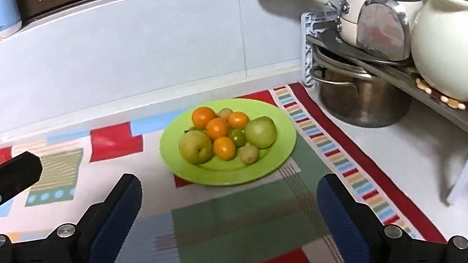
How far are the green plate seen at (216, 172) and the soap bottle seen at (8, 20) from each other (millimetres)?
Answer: 479 millimetres
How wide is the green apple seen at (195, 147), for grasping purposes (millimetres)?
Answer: 49 millimetres
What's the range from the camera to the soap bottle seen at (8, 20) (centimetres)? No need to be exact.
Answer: 36 centimetres
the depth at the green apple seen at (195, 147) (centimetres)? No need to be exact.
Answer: 37 centimetres
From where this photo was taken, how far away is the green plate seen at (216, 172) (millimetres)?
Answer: 371 millimetres
